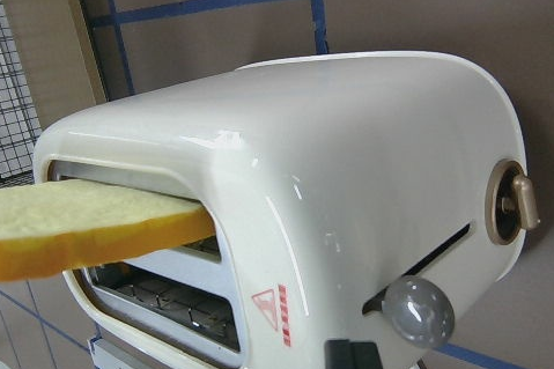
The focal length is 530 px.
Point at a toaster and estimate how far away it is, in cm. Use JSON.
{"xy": [351, 174], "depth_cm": 18.3}
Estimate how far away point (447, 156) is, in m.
0.217
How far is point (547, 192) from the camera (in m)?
0.276
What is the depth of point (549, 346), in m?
0.304
